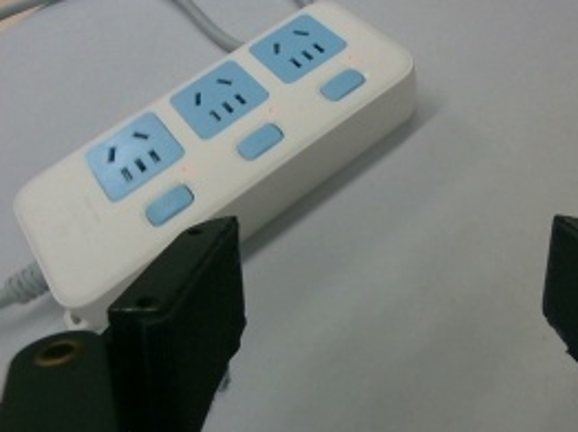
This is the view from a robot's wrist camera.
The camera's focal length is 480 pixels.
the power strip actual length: 0.165 metres
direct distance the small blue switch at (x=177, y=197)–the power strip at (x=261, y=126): 0.043 metres
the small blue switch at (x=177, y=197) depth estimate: 0.182 metres
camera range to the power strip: 0.194 metres
